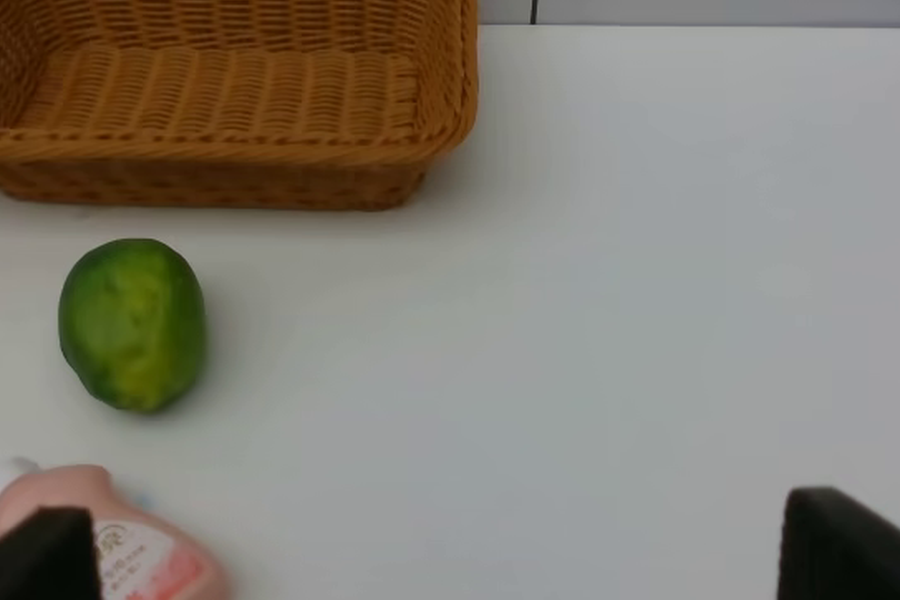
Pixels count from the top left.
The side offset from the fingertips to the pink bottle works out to 8.6cm to the left.
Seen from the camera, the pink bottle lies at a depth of 34.3cm.
